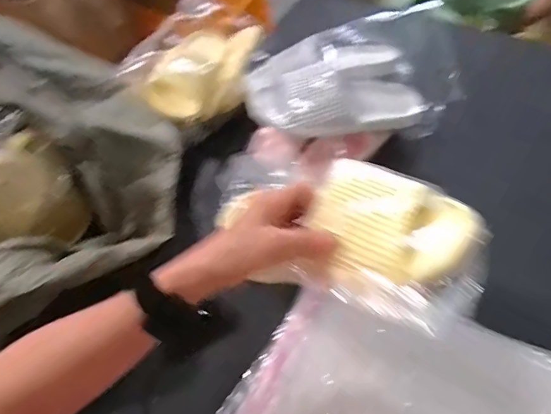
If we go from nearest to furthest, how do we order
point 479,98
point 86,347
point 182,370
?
point 86,347, point 182,370, point 479,98

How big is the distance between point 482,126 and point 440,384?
16.83 inches

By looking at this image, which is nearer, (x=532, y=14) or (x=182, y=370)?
(x=182, y=370)

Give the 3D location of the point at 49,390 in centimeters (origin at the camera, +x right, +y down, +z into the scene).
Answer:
(-16.2, 13.2, 32.0)

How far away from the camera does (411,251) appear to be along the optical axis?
0.332m

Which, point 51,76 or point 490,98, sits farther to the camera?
point 490,98

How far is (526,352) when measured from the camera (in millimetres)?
489

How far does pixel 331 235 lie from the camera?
34.4cm

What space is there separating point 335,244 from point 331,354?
248 millimetres

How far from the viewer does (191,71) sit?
0.703 meters

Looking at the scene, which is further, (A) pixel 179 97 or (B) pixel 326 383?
(A) pixel 179 97

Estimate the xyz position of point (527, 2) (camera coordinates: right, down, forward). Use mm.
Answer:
(744, -602, 1187)

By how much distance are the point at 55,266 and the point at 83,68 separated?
0.325 metres

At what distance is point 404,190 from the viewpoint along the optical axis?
35.9cm

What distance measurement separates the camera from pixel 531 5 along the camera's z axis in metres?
1.178

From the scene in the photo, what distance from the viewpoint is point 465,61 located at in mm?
714

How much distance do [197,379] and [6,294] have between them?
0.798 ft

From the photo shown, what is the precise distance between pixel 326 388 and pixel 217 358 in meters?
0.149

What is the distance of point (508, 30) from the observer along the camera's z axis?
1238mm

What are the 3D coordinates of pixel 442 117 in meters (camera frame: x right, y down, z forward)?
(0.283, -0.151, 0.693)

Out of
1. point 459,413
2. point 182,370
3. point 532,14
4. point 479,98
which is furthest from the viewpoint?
point 532,14

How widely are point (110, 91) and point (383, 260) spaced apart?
53.0 cm

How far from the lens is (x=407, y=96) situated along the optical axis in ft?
2.273
